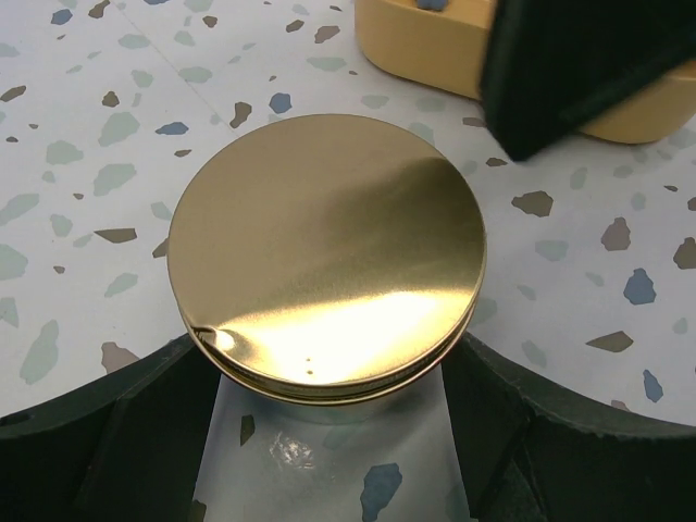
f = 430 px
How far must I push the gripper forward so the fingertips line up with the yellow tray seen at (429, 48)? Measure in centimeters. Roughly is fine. 14
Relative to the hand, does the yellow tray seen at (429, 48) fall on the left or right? right
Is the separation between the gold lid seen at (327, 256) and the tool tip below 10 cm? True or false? true
